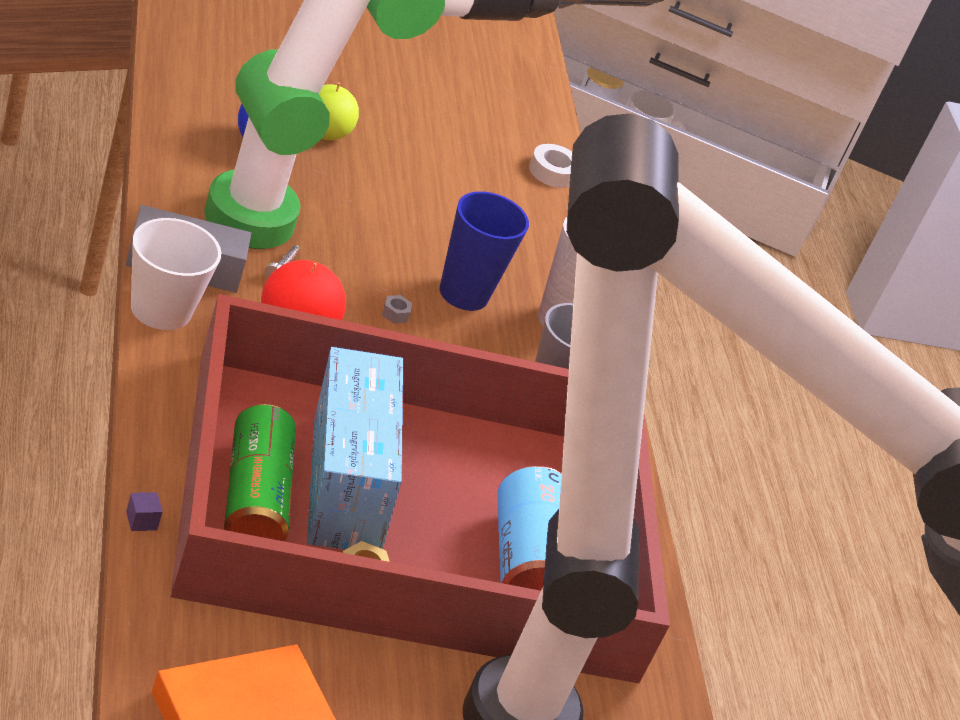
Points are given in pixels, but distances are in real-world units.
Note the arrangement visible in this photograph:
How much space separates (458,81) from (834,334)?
3.597 ft

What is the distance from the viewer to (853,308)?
3.75 m

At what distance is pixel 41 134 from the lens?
3437 mm

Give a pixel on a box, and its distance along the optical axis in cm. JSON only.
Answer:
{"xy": [356, 450], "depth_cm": 170.2}

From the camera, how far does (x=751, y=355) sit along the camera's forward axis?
3.56 meters

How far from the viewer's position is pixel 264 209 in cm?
200.4

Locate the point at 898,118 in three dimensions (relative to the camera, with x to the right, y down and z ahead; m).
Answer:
(0.833, -0.481, 4.080)

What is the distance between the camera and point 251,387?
6.096 ft

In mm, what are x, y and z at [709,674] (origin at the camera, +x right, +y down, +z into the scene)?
(330, 453, 2949)

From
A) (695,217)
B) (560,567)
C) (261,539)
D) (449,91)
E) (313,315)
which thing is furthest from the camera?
(449,91)

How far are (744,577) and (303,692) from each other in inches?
64.56

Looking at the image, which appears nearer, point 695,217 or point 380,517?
point 695,217

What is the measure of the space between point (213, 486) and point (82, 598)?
1030 millimetres

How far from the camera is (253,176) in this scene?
197.8 cm

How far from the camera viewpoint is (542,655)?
156.6cm

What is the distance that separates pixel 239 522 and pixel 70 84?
205.3 cm

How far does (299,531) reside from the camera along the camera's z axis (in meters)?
1.74

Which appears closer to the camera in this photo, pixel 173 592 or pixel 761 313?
pixel 761 313
